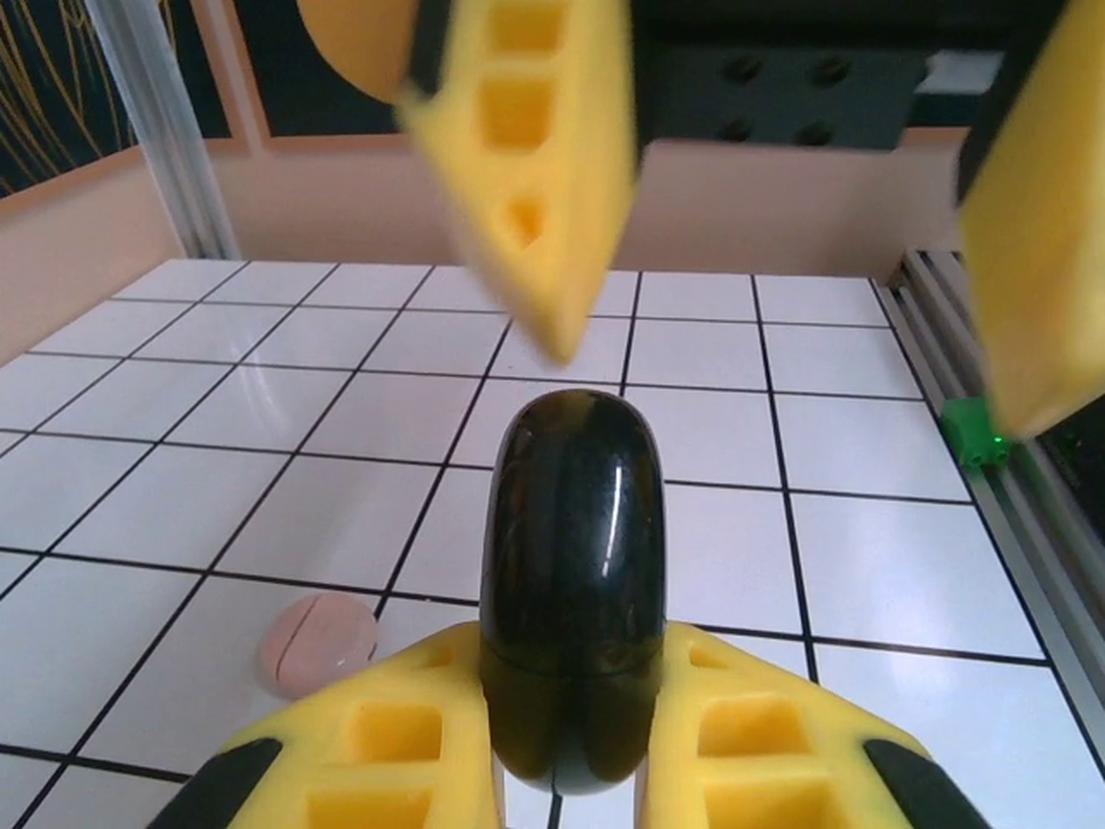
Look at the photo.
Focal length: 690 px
(1) Measure the case for me, longest side.
Solution: Approx. 1.8 inches.
(2) Planning a pinch grasp on the case: how wide is it?
Solution: Approx. 0.8 inches.
(3) What depth does the camera see the worktop at?
Solution: Approx. 13.1 inches.
(4) The rail is how far from the camera?
Solution: Approx. 14.7 inches.
